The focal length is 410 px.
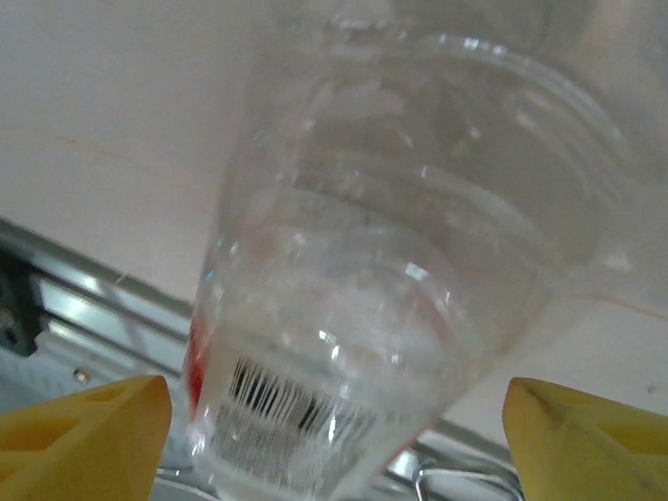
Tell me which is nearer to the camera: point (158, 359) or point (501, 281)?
point (501, 281)

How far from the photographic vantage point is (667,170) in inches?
3.61

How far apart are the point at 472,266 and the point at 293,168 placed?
58mm

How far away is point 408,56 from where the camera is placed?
96 mm

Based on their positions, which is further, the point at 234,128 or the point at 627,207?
the point at 234,128

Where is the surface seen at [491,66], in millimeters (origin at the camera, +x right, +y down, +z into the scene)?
(36, -42, 92)

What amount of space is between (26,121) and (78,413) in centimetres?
12.3

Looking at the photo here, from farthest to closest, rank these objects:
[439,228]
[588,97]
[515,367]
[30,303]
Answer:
1. [30,303]
2. [515,367]
3. [439,228]
4. [588,97]

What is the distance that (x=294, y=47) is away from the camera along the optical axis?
0.103m

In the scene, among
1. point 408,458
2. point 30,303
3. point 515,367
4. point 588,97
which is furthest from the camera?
point 30,303

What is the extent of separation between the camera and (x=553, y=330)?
0.400ft

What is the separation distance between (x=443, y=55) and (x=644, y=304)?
8.5 centimetres

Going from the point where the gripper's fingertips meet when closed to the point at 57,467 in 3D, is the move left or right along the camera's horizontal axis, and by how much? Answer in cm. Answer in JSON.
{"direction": "left", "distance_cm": 4.1}

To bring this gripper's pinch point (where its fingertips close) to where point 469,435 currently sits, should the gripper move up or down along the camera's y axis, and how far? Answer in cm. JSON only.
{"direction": "down", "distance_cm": 3.8}

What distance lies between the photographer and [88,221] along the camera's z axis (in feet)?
0.536

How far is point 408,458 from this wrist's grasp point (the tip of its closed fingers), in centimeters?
10.7

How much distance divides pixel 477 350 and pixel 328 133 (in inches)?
3.23

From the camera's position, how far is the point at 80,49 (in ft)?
0.404

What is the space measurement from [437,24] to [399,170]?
3.5 cm

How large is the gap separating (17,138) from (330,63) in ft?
0.417

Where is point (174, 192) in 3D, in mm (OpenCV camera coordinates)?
(-54, -20, 141)

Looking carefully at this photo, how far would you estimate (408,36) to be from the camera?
94mm

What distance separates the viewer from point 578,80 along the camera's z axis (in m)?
0.088

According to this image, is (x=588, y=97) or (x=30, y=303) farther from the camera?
(x=30, y=303)

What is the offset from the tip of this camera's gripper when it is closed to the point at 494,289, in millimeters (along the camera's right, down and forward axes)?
(46, -22, 25)

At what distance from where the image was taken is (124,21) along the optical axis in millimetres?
114

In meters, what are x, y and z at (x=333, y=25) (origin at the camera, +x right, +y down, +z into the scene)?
(0.000, -0.054, 0.098)
